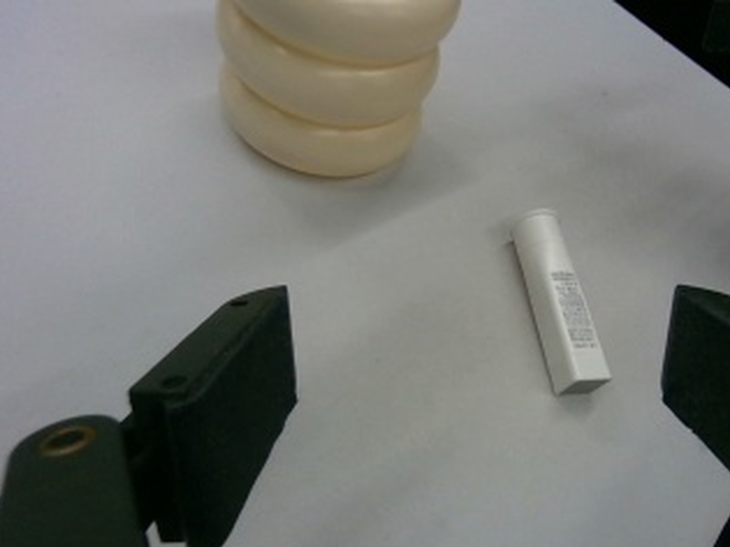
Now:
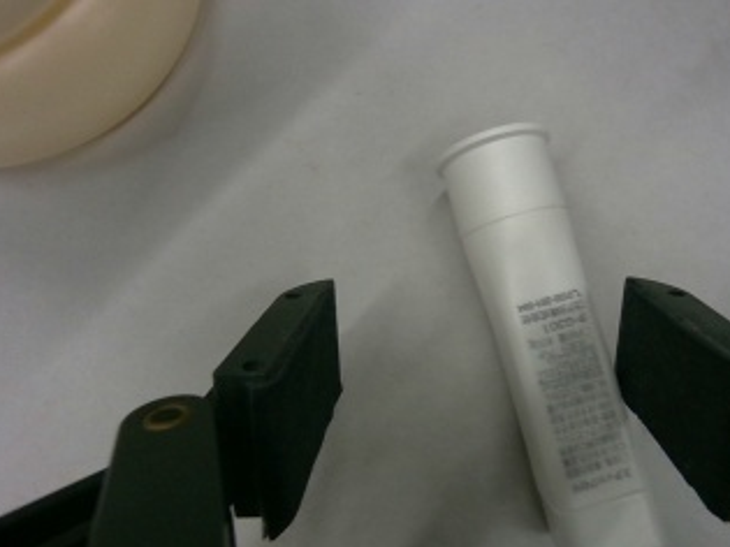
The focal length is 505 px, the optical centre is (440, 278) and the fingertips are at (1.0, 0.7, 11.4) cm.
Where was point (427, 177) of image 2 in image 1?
[496, 236]
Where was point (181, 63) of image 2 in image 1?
[387, 163]
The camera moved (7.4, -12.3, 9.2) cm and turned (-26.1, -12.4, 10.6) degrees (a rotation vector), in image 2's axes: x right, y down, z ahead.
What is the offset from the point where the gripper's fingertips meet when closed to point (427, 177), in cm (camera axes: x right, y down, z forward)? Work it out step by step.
Same point in image 1: (496, 236)
Lens distortion: small
Without the rotation = (496, 236) rotated by (26.1, 12.4, -10.6) degrees = (597, -58)
Parallax in y = -58 - 177 = -235 px
Pixels from centre = -58 - 278 = -336 px
Depth = (focal length · move down - pixels from centre · move ahead) / parallax = (505 · (-12.3) - (-336) · 9.2) / (-235) = (-6211.5 - (-3091.2)) / (-235) = -3120.3 / (-235) = 13.3 cm
Right of the camera = (x - centre x) · depth / focal length = (427 - 440) · 13.3 / 505 = -0.3 cm
Down from the camera = (y - centre y) · depth / focal length = (177 - 278) · 13.3 / 505 = -2.7 cm
From the fingertips = (right, down, depth) - fingertips = (-0.3, -2.7, 13.3) - (1.0, 0.7, 11.4) = (-1.3, -3.4, 1.9) cm
Between the fingers? no
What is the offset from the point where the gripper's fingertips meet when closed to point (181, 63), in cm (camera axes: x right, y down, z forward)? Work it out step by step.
Same point in image 1: (387, 163)
Lens distortion: small
Without the rotation = (387, 163) rotated by (26.1, 12.4, -10.6) degrees = (448, -123)
Parallax in x = 448 - 181 = 267 px
Pixels from centre = 448 - 440 = 8 px
Depth = (focal length · move right - pixels from centre · move ahead) / parallax = (505 · 7.4 - 8 · 9.2) / 267 = (3737 - 73.6) / 267 = 3663.4 / 267 = 13.7 cm
Right of the camera = (x - centre x) · depth / focal length = (181 - 440) · 13.7 / 505 = -7.0 cm
Down from the camera = (y - centre y) · depth / focal length = (63 - 278) · 13.7 / 505 = -5.8 cm
From the fingertips = (right, down, depth) - fingertips = (-7.0, -5.8, 13.7) - (1.0, 0.7, 11.4) = (-8.0, -6.5, 2.3) cm
Between the fingers? no
